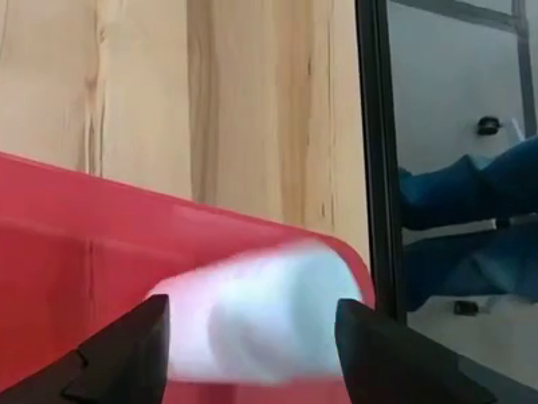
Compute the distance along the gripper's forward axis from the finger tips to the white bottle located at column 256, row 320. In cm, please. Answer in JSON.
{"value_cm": 0.5}

